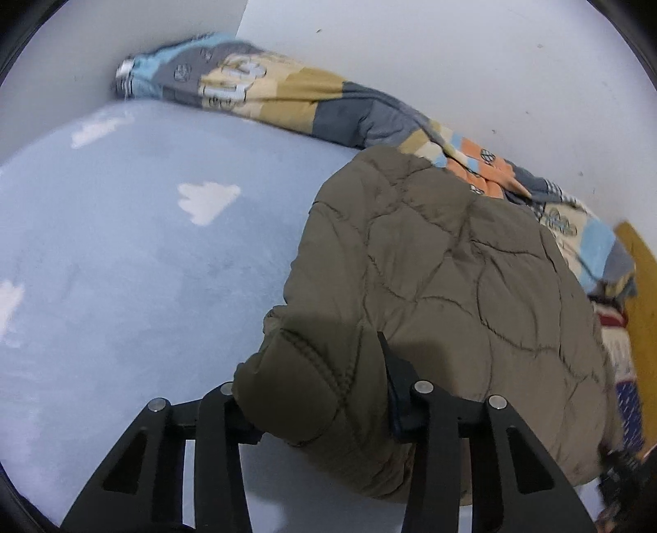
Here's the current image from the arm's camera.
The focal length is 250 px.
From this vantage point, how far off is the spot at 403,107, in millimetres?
It's roughly 405 mm from the lens.
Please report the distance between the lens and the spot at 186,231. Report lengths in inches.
It's about 8.4 in away.
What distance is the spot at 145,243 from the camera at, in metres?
Somewhere near 0.189 m.
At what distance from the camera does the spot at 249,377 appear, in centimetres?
Around 6.9 cm.
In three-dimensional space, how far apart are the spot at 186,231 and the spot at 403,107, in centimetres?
It's about 45.0 cm.
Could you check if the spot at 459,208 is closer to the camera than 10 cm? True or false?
false
